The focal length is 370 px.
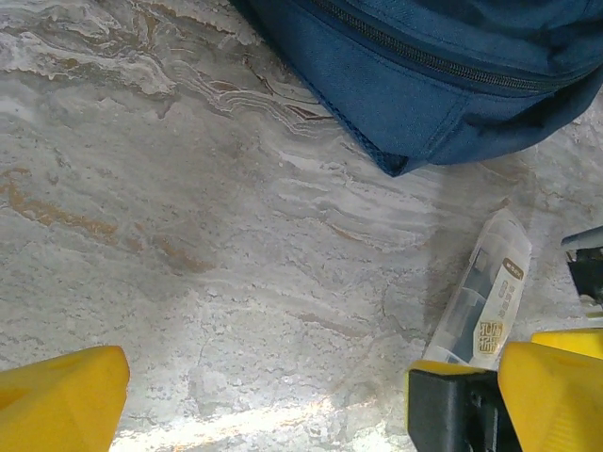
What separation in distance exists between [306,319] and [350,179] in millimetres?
94

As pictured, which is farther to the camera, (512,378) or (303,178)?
(303,178)

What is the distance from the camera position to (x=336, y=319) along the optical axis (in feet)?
0.749

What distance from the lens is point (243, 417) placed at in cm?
20.2

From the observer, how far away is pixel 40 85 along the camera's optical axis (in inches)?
7.40

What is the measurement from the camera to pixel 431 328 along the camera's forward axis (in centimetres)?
25.1

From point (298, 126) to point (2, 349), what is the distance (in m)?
0.193

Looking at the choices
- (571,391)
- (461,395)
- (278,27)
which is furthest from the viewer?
(278,27)

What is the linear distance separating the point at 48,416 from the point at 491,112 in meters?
0.223

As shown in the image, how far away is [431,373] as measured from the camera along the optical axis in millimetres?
178

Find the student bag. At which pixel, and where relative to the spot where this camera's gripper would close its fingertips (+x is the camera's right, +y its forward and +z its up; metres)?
(452,85), offset (0.073, 0.093, 0.107)

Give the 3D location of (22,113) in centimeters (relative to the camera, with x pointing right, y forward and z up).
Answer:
(-14.3, 18.3, 5.7)

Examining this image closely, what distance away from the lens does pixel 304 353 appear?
219 mm

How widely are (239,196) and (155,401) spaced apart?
0.387 ft

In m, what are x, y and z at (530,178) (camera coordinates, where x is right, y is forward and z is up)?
(0.185, 0.302, 0.040)

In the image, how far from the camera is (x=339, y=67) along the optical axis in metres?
0.196

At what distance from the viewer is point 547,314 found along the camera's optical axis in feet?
0.952
